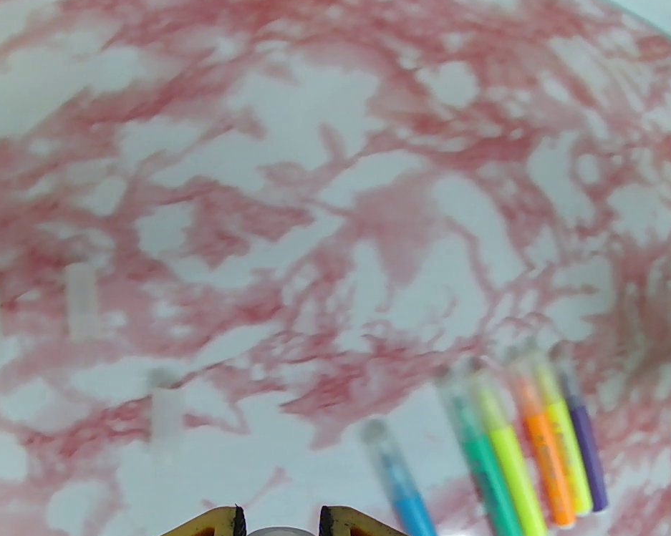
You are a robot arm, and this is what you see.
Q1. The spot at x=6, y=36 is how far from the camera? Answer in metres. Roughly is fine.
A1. about 0.21 meters

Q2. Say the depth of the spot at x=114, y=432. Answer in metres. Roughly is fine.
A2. about 0.20 meters

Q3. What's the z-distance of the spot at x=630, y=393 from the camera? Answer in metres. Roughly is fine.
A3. about 0.32 meters

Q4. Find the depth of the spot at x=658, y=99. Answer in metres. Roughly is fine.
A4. about 0.43 meters

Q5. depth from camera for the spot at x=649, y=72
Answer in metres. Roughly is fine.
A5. about 0.44 meters

